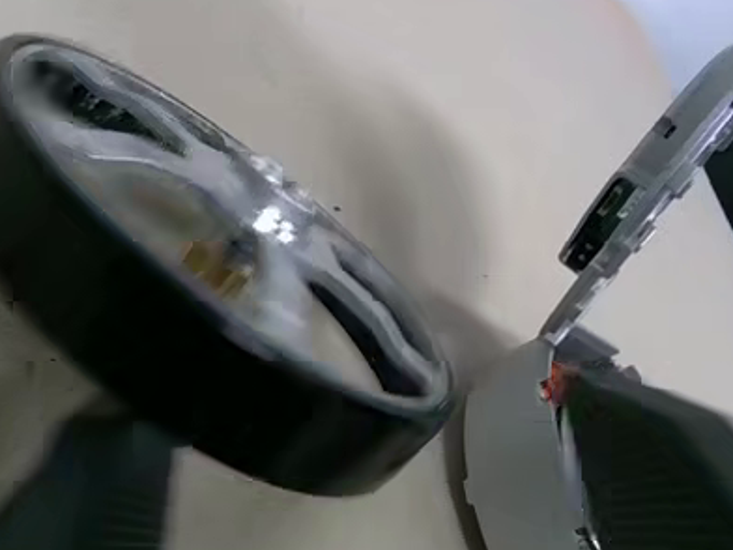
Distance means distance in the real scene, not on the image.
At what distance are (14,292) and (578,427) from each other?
2.89 inches

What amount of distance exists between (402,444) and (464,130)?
199 millimetres

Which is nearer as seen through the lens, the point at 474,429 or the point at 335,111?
the point at 474,429

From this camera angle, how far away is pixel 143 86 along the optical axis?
13.2 centimetres

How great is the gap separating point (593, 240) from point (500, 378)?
0.136 feet

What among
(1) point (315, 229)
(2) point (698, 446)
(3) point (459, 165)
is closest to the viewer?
(2) point (698, 446)

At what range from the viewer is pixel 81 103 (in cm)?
11.2

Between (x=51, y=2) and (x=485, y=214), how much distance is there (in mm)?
160

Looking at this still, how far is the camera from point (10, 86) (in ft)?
0.297

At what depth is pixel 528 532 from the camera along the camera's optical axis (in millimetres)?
159

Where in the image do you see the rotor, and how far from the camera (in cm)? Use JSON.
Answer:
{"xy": [199, 311], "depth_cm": 7.5}

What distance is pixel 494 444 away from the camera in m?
0.171

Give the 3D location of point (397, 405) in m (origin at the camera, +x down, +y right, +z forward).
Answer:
(0.017, 0.004, 0.095)

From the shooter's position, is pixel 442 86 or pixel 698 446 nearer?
pixel 698 446

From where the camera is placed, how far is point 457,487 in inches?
6.96

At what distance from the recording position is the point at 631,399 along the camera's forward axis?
0.089 m

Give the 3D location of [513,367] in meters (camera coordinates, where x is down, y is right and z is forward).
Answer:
(0.023, 0.036, 0.185)

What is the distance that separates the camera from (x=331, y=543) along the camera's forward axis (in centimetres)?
13.4
